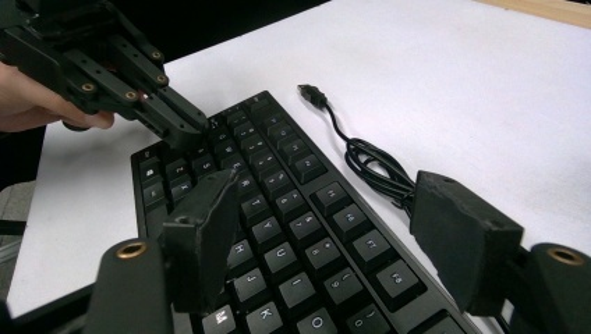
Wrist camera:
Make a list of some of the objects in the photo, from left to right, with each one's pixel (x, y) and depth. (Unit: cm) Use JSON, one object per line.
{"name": "black keyboard", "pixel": [308, 255], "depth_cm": 15.0}
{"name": "black USB cable", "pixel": [360, 155], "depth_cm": 21.5}

